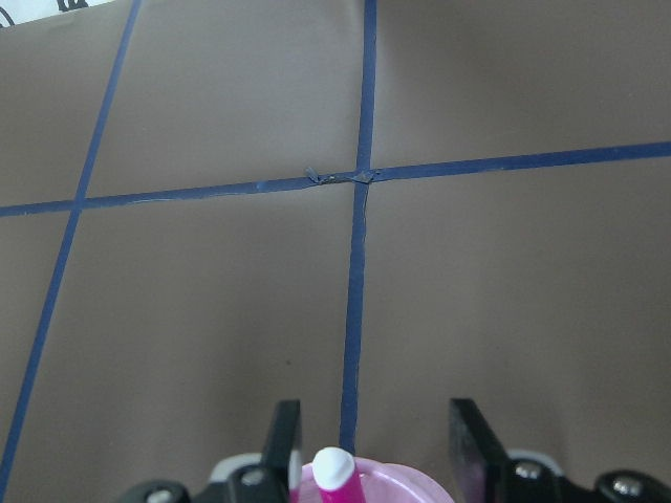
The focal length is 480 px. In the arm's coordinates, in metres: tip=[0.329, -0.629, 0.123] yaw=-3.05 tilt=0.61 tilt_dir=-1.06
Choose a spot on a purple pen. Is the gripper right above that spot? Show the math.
Purple pen: at (333, 466)
Spot straight below the gripper: (423, 452)
Error right in the picture ≈ -0.021 m
Error up in the picture ≈ -0.010 m
Picture right, in the arm's axes = (cos(yaw), sin(yaw)) = (cos(-3.05), sin(-3.05)) = (-0.996, -0.091)
Picture up, in the arm's axes = (-sin(yaw), cos(yaw)) = (0.091, -0.996)
Move = error right * picture right + error up * picture up = -0.021 * (-0.996, -0.091) + (-0.010) * (0.091, -0.996) = (0.020, 0.012) m
New position = tip + move = (0.329, -0.629) + (0.020, 0.012) = (0.349, -0.617) m
Distance to move = sqrt(0.020^2 + 0.012^2) = 0.023 m
Lined up (within 0.02 m)? 0.023 >= 0.02, so no
